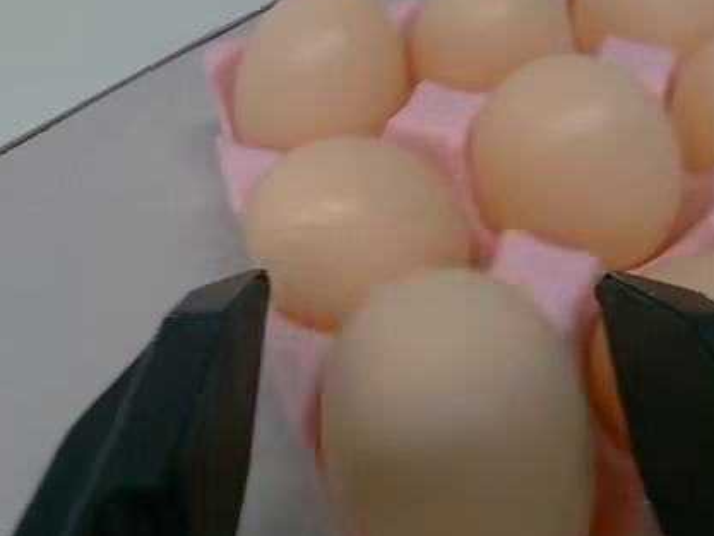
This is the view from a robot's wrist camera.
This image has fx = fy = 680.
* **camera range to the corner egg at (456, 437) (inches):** 3.2
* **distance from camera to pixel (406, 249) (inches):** 4.4
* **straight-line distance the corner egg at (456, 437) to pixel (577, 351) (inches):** 1.3
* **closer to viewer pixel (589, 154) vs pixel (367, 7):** pixel (589, 154)
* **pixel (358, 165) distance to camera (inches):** 4.5
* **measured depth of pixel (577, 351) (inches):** 4.1
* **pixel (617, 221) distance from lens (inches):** 4.6
